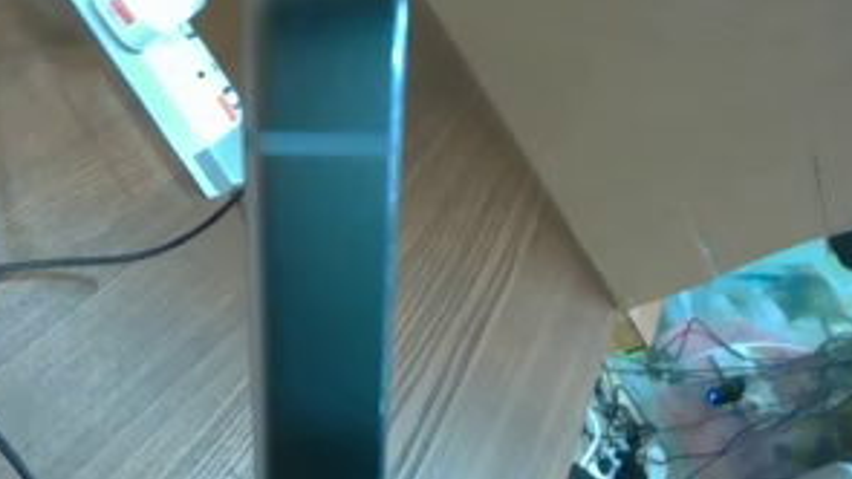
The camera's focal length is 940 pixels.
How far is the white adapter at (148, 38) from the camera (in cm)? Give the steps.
Real size ~ 6.5 cm
Edge pixels: (115, 62), (203, 1)
Size in pixels = sqrt((203 - 115)**2 + (62 - 1)**2) = 107 px
Depth = focal length * real size / size in pixels = 940 * 6.5 / 107 = 57.1 cm
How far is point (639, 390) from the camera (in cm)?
257.9
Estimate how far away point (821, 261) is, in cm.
223.3
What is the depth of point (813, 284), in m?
2.262
